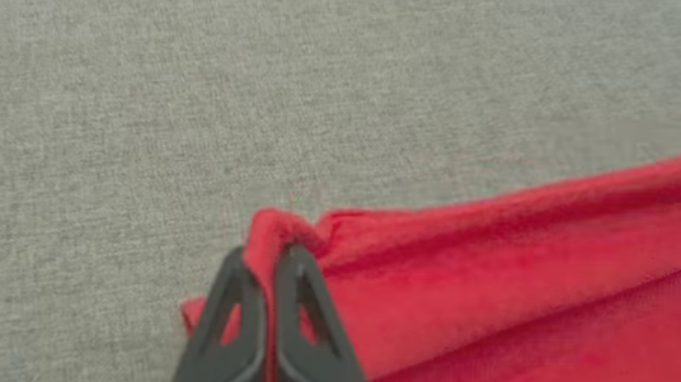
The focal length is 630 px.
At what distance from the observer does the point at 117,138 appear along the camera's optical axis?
174 millimetres

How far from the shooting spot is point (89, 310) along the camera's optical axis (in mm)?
140

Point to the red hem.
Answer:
[273, 227]

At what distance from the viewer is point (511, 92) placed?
20.9 centimetres

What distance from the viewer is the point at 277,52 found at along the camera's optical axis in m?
0.21

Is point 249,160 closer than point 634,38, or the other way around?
point 249,160

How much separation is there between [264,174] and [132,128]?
42 mm

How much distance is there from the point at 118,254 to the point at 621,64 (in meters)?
0.18

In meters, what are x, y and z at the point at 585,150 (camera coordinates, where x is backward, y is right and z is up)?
(-0.197, 0.072, 0.012)

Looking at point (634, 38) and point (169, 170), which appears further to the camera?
point (634, 38)

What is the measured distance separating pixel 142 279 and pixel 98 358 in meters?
0.02

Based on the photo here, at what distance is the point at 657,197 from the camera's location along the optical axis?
0.18m

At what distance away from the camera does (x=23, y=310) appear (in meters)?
0.14

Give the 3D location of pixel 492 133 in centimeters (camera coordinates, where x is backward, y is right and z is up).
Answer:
(-19.6, 4.5, 1.7)

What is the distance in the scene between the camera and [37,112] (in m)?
0.18

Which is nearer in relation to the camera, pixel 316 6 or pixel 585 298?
pixel 585 298

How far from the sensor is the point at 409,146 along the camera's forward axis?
18.7 centimetres

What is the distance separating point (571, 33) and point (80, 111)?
169 mm
